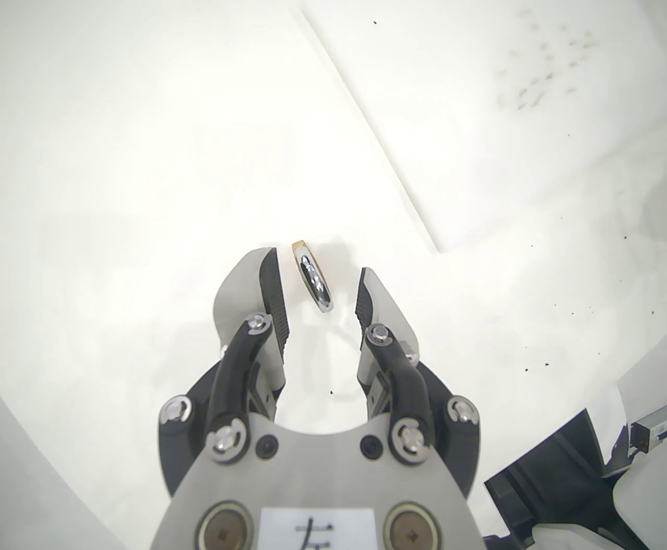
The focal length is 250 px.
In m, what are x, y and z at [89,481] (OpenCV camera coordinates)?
(-0.188, 0.166, 0.177)

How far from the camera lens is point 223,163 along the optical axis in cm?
16.0

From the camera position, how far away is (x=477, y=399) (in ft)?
0.648

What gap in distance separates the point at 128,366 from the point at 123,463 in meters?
0.083

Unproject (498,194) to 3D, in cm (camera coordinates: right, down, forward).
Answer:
(12.9, -6.0, 17.8)

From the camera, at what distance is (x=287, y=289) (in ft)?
0.567

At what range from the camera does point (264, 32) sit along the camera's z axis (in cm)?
15.3

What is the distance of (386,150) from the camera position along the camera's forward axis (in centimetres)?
16.8

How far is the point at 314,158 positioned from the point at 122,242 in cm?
14.0

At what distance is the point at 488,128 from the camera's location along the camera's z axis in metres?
0.172

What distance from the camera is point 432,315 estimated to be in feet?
0.607

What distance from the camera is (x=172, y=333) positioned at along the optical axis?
170mm

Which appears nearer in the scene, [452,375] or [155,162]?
[155,162]

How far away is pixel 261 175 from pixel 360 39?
11.3 centimetres

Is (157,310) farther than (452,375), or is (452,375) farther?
(452,375)

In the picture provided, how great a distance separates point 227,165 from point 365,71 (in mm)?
111

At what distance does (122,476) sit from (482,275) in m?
0.320

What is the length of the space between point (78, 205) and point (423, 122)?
0.240 metres

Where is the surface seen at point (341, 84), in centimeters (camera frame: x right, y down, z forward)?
(1.1, -12.6, 16.1)

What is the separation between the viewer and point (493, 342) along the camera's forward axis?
192 mm
